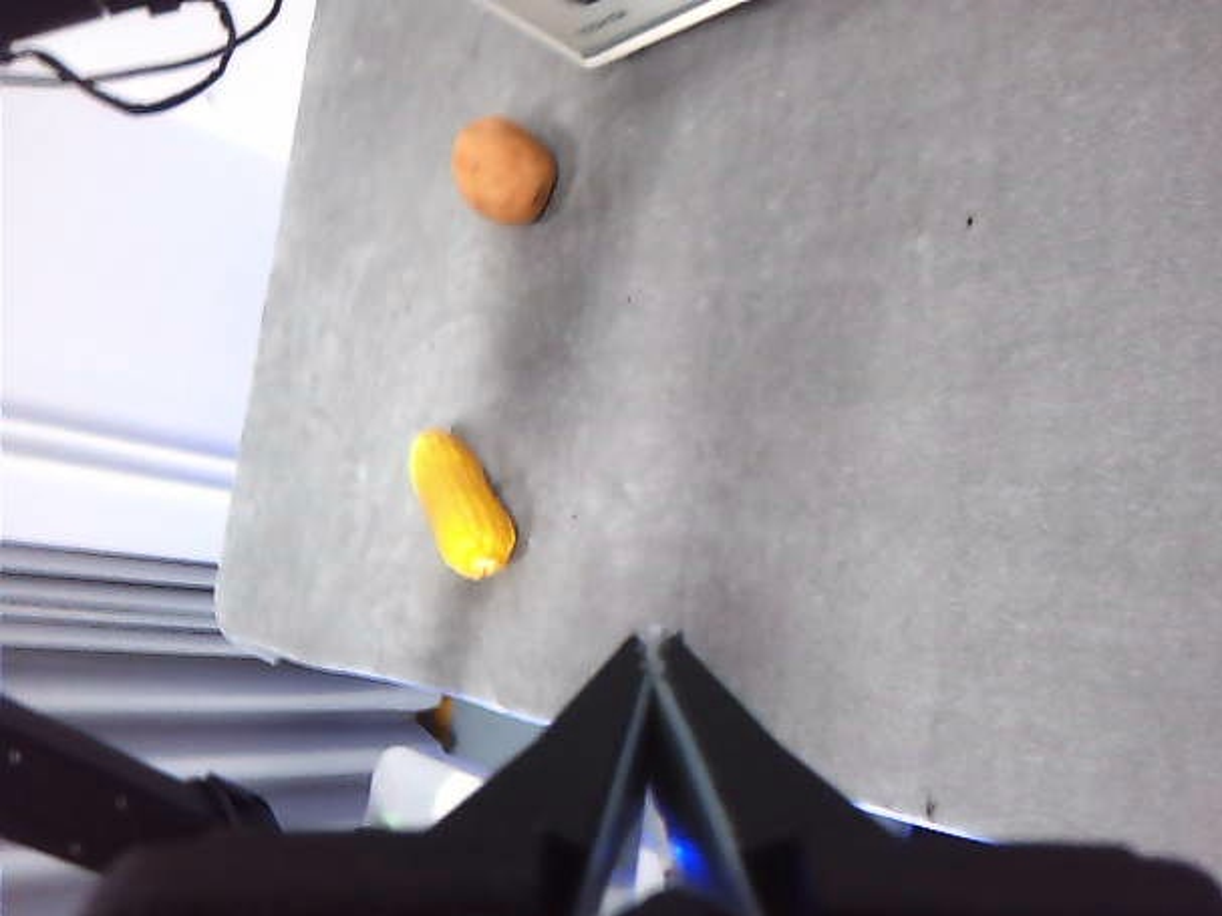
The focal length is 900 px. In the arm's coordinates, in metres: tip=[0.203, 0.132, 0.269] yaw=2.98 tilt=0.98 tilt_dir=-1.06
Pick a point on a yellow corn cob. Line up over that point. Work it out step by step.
Yellow corn cob: pixel (472, 524)
Going straight down, the gripper lands at: (1170, 744)
Gap right in the image ≈ -0.363 m
Gap up in the image ≈ 0.140 m
Image right, in the arm's axes = (cos(yaw), sin(yaw)) = (cos(2.98), sin(2.98)) = (-0.987, 0.161)
Image up, in the arm's axes = (-sin(yaw), cos(yaw)) = (-0.161, -0.987)
Move = gap right × image right + gap up × image up = -0.363 × (-0.987, 0.161) + 0.140 × (-0.161, -0.987) = (0.336, -0.197) m
Target = tip + move = (0.203, 0.132) + (0.336, -0.197) = (0.539, -0.065) m
Distance to move = √(0.336² + (-0.197)²) = 0.389 m
Lined up to begin with (within 0.02 m)? 0.389 ≥ 0.02, so no
